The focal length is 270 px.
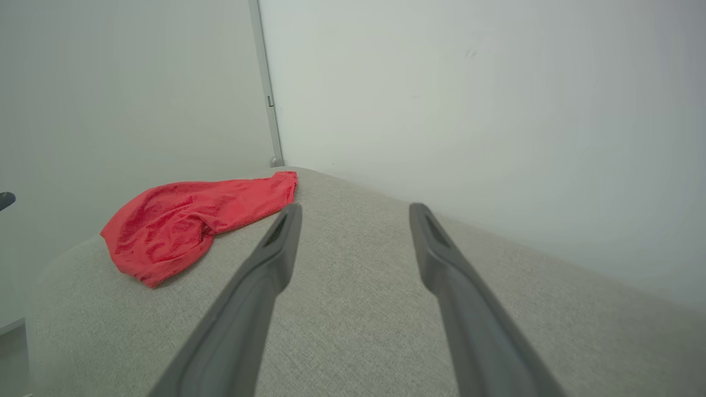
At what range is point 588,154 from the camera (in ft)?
1.414

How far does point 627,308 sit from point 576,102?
312 millimetres

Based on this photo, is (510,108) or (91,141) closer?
(510,108)

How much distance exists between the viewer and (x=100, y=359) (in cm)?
25.1

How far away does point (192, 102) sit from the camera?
29.95 inches

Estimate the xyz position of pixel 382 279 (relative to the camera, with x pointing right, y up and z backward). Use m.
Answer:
(0.037, -0.100, -0.318)

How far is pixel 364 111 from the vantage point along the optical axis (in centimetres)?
70.6

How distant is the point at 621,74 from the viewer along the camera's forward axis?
372mm

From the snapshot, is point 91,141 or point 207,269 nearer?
point 207,269

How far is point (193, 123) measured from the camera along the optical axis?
78.4cm

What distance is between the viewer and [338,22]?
0.659 metres

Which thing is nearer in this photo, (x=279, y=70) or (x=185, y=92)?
(x=185, y=92)

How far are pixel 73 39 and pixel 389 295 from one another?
0.817 m

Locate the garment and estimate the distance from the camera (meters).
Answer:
(188, 220), 0.372 meters

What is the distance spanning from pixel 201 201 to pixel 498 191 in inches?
22.02

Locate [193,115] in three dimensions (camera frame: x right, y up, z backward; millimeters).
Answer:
(-458, 231, -776)

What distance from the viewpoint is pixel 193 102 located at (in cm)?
76.5

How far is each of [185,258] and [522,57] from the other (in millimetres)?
602
